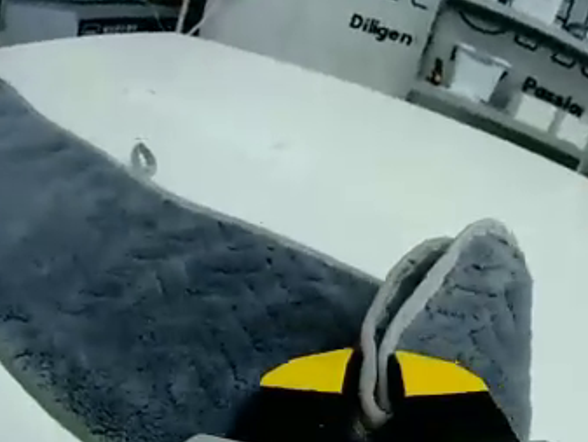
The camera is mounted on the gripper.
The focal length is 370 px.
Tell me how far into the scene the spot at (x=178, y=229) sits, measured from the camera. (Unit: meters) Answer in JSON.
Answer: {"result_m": 0.21}
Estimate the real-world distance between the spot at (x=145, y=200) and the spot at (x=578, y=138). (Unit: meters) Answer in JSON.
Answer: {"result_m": 2.15}
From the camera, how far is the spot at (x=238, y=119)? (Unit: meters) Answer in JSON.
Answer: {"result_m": 0.45}
